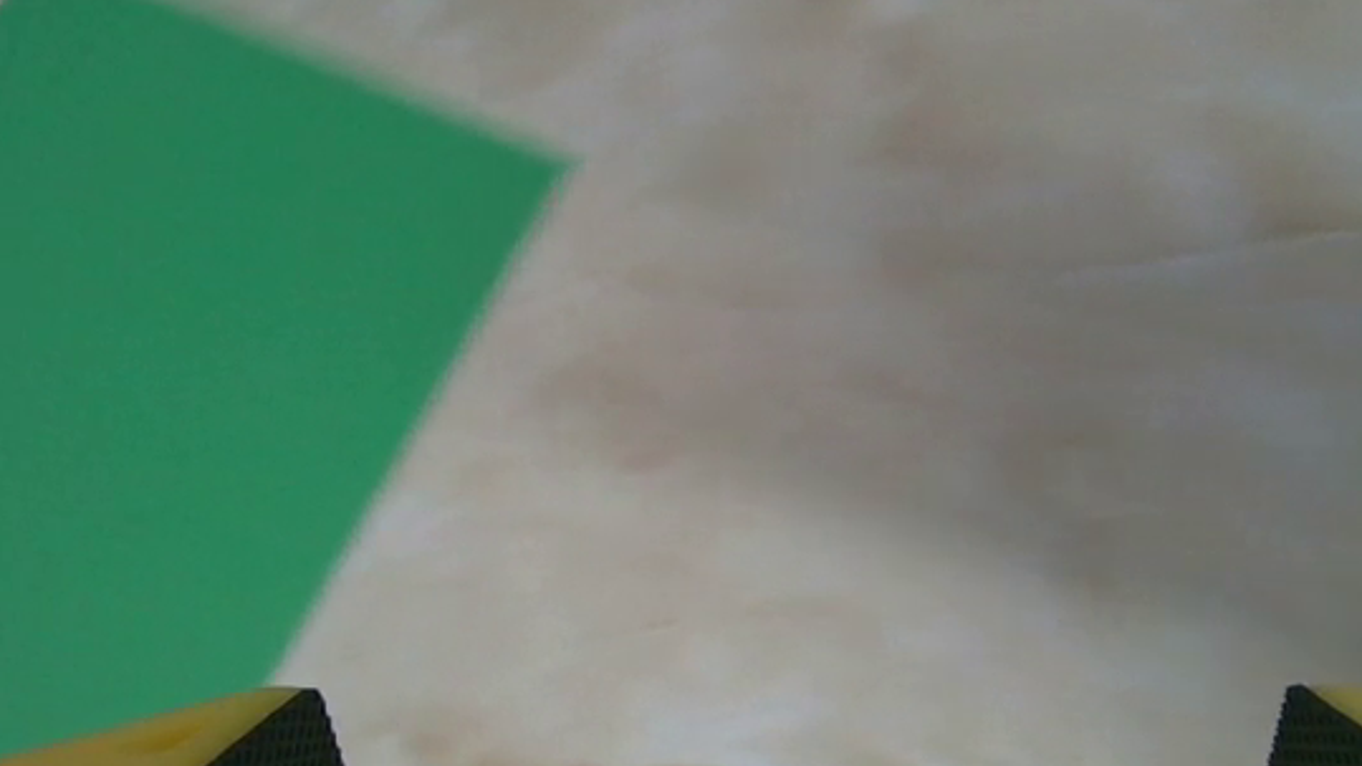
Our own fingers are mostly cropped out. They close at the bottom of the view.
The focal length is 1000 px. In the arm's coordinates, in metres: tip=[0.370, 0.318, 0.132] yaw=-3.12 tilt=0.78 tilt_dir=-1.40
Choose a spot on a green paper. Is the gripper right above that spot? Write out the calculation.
Green paper: at (253, 249)
Where the gripper would land: (887, 710)
Gap right in the image: about -0.160 m
Gap up in the image: about 0.112 m
Image right, in the arm's axes = (cos(yaw), sin(yaw)) = (cos(-3.12), sin(-3.12)) = (-1.000, -0.022)
Image up, in the arm's axes = (-sin(yaw), cos(yaw)) = (0.022, -1.000)
Move = gap right * image right + gap up * image up = -0.160 * (-1.000, -0.022) + 0.112 * (0.022, -1.000) = (0.162, -0.108) m
Target = tip + move = (0.370, 0.318) + (0.162, -0.108) = (0.532, 0.210) m
Length of the move = sqrt(0.162^2 + (-0.108)^2) = 0.195 m
Lined up (within 0.02 m)? 0.195 >= 0.02, so no
